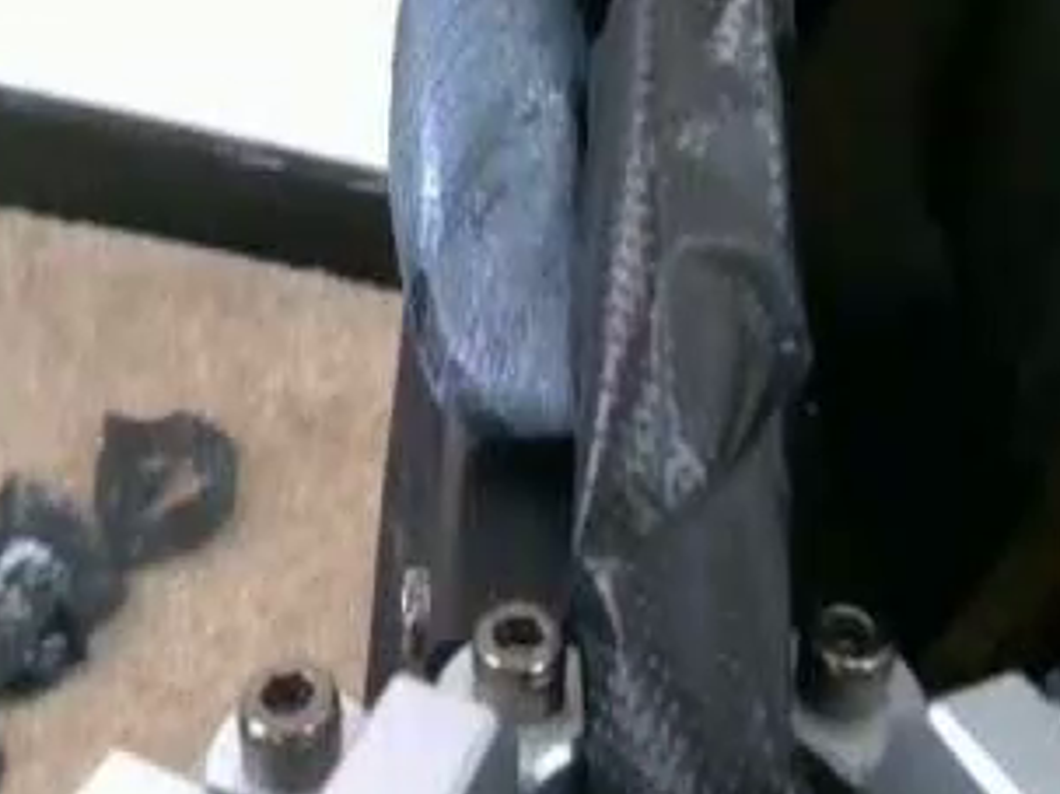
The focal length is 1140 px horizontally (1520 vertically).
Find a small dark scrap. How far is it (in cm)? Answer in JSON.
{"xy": [169, 473], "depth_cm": 49.8}
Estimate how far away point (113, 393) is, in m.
0.52
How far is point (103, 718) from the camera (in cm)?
43.9
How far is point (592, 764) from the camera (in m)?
0.09
